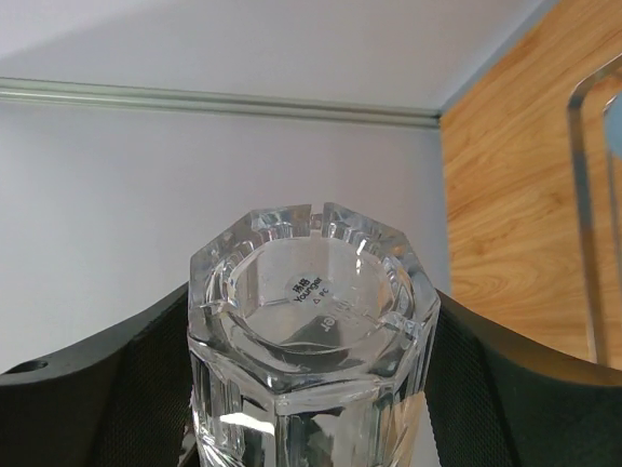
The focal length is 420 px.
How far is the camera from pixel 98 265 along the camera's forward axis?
0.739m

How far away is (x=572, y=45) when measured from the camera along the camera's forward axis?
480mm

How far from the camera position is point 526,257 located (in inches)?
21.83

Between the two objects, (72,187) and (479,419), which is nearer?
(479,419)

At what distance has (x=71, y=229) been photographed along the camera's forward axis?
743 mm

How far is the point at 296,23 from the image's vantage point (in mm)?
602

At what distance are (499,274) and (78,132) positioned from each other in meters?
0.773

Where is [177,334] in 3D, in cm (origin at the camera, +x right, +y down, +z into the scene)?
(-3.7, 2.8, 11.7)

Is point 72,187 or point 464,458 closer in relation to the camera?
point 464,458

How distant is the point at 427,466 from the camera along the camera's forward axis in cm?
76.5

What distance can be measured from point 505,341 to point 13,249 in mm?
846

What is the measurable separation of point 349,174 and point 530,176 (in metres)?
0.364

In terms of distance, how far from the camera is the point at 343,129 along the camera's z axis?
33.72 inches

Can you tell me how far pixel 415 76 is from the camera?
73.7cm

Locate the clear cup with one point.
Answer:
[311, 346]

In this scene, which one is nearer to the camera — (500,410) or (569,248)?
(500,410)

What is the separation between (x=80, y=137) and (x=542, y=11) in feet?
2.552

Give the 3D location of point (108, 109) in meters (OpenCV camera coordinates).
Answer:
(-0.385, -0.235, 0.793)
